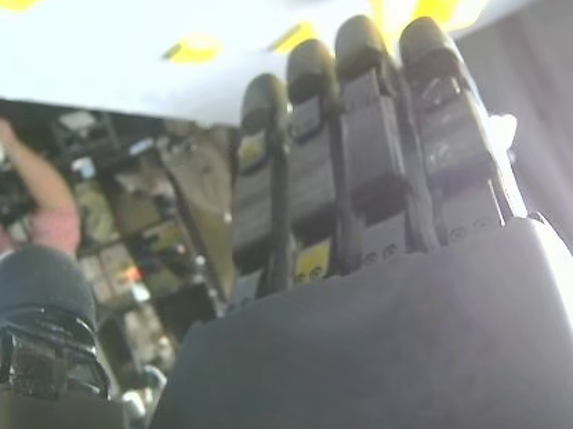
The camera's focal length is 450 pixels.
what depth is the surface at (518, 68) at 30.1 in
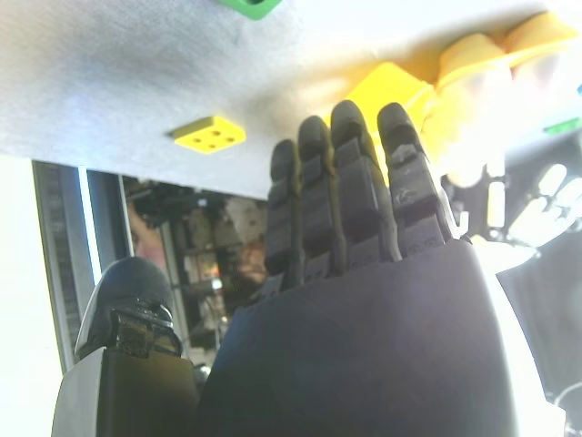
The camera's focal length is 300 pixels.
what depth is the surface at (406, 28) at 6.4 in
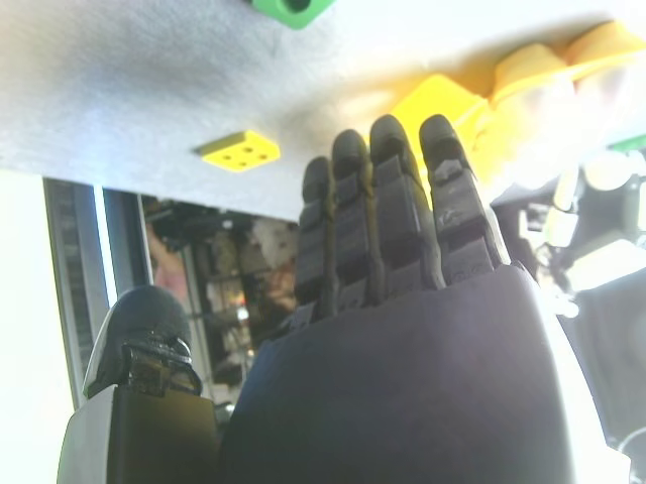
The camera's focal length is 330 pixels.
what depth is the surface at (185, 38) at 5.2 in
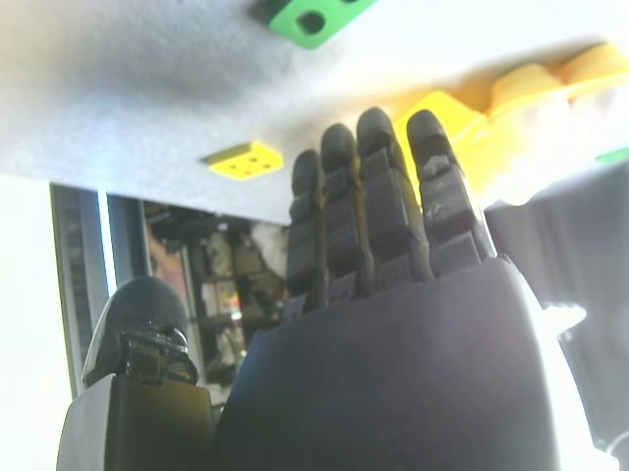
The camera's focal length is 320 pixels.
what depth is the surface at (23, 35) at 4.3 in
